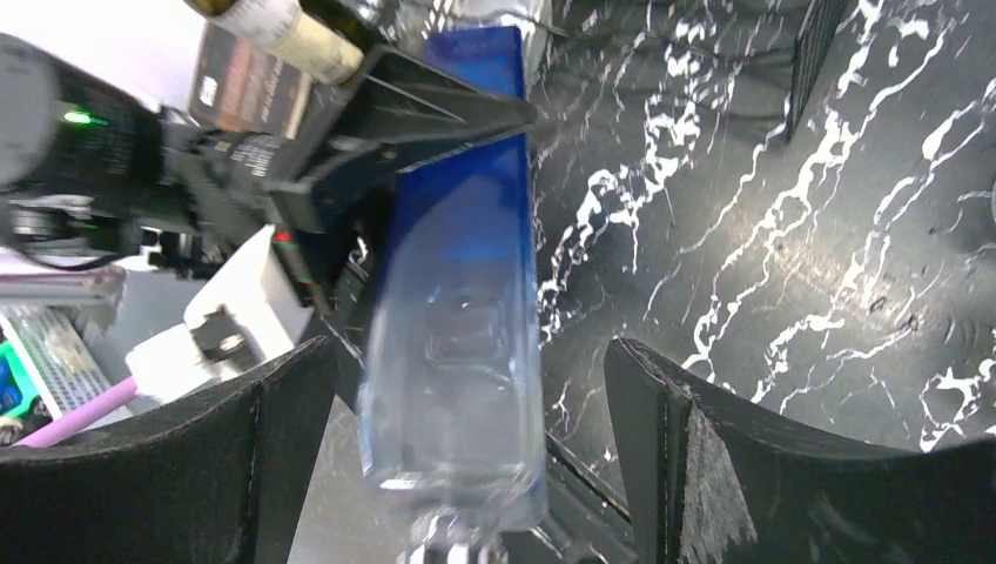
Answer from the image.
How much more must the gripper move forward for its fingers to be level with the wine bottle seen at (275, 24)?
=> roughly 355 millimeters
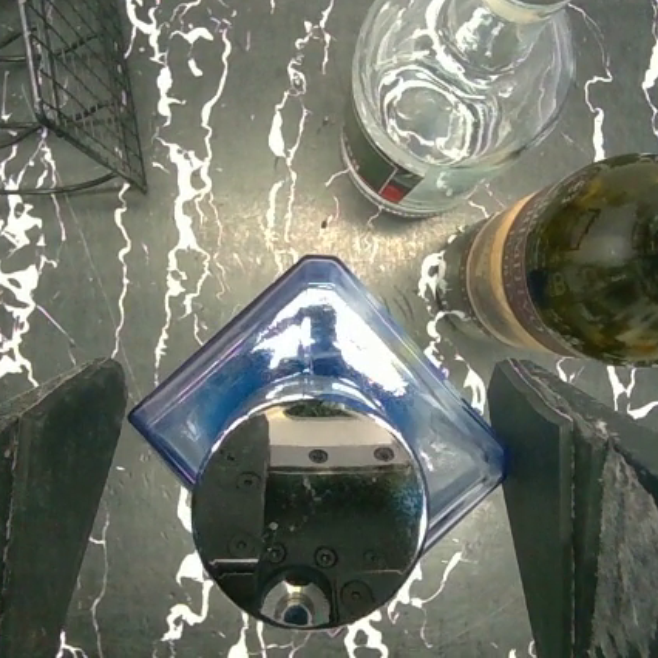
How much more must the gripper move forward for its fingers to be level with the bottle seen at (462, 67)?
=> roughly 133 millimeters
